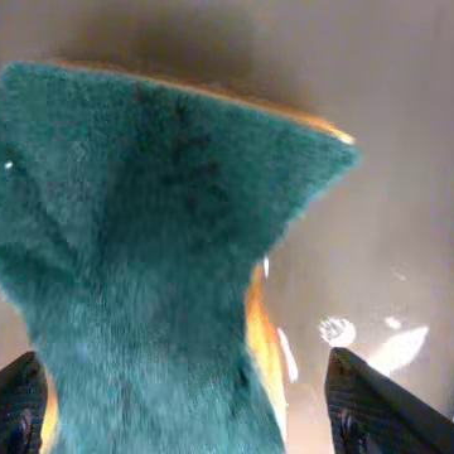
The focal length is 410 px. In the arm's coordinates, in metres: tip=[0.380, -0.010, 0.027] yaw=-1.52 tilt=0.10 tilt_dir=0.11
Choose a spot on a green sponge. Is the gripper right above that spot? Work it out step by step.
Green sponge: pixel (138, 227)
Going straight down, the gripper lands at: (184, 372)
Gap right in the picture ≈ -0.009 m
Gap up in the picture ≈ 0.036 m
Picture right, in the arm's axes = (cos(yaw), sin(yaw)) = (cos(-1.52), sin(-1.52)) = (0.051, -0.999)
Picture up, in the arm's axes = (-sin(yaw), cos(yaw)) = (0.999, 0.051)
Move = gap right × picture right + gap up × picture up = -0.009 × (0.051, -0.999) + 0.036 × (0.999, 0.051) = (0.036, 0.011) m
New position = tip + move = (0.380, -0.010) + (0.036, 0.011) = (0.416, 0.001) m
Length of the move = √(0.036² + 0.011²) = 0.038 m
Lined up (within 0.02 m)? 0.038 ≥ 0.02, so no
